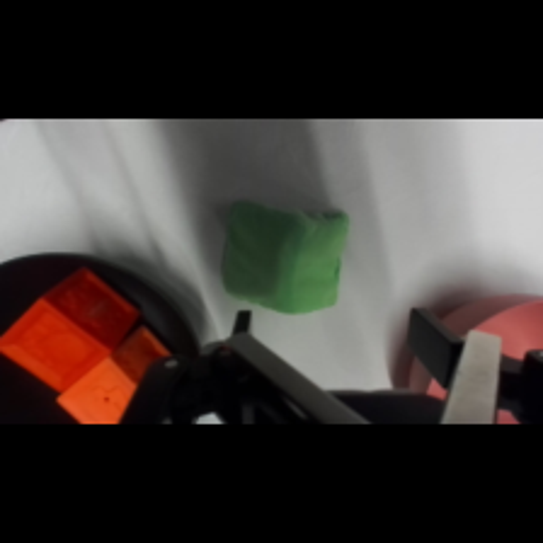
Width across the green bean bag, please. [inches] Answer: approx. 3.5 inches
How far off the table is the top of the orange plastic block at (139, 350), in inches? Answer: approx. 2.1 inches
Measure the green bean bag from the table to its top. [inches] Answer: approx. 1.8 inches
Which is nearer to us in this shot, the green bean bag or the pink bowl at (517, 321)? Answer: the green bean bag
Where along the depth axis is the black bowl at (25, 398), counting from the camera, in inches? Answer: approx. 8.9 inches
